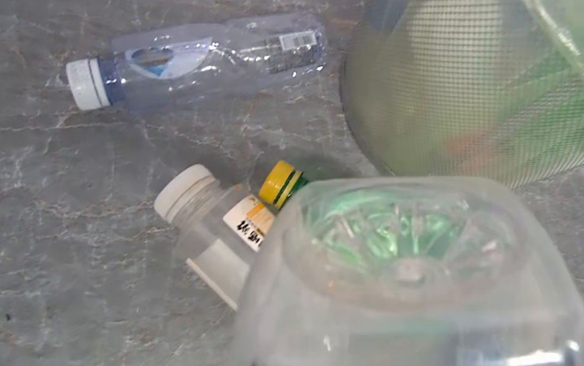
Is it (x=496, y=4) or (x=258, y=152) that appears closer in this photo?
(x=496, y=4)

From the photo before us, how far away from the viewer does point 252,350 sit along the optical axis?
93 millimetres

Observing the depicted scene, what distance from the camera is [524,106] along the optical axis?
201 millimetres

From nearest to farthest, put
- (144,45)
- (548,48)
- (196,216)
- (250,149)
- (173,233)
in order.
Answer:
(548,48), (196,216), (144,45), (173,233), (250,149)

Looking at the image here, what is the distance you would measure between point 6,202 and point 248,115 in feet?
0.537

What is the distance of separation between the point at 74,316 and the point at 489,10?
0.310 m

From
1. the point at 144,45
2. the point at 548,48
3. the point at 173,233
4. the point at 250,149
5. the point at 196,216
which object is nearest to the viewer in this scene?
the point at 548,48

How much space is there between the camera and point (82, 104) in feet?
1.086

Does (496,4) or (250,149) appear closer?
(496,4)

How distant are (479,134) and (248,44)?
188mm

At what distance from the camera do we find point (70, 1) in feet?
1.252

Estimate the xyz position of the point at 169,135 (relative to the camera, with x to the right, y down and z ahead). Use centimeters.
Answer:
(-9.1, -3.7, 36.5)

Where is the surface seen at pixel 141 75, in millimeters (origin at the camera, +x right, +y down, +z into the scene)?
(-99, -72, 321)

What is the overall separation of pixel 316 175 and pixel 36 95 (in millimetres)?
210

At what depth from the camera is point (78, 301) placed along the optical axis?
33.0 centimetres

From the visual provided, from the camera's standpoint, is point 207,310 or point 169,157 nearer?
point 207,310

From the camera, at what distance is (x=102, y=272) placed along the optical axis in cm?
33.6

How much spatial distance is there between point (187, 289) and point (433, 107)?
8.35 inches

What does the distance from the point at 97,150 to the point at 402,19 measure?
9.45 inches

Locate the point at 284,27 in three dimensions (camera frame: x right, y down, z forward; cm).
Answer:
(-0.4, -11.9, 34.4)

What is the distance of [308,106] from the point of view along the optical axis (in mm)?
390

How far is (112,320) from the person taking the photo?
0.329m

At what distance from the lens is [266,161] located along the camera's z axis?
1.215ft
